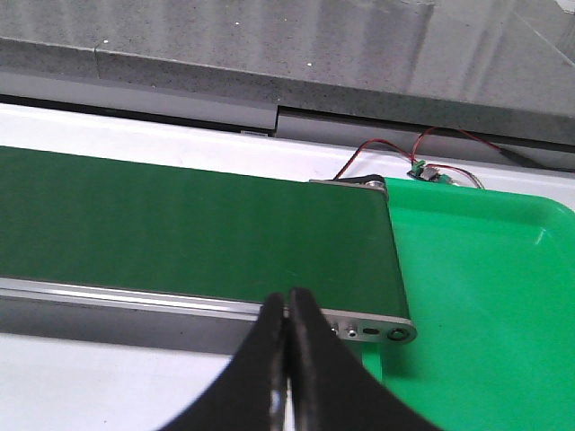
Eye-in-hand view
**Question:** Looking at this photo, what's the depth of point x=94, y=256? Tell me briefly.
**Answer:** The range from the camera to point x=94, y=256 is 12.9 inches.

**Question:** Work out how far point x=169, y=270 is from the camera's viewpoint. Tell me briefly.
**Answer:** From the lens, point x=169, y=270 is about 12.9 inches away.

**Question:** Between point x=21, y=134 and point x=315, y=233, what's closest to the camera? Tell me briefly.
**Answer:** From the camera's viewpoint, the closer of point x=21, y=134 and point x=315, y=233 is point x=315, y=233.

